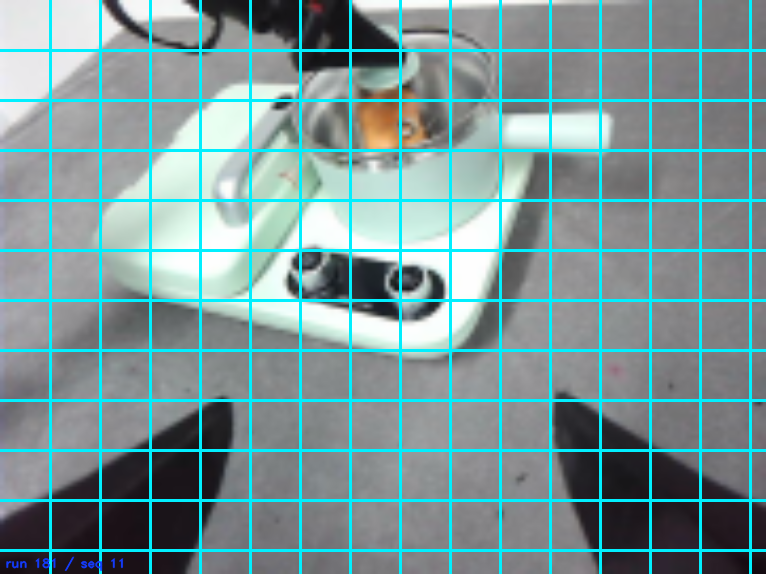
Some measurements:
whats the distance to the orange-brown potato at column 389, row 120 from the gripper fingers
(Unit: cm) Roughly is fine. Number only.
32
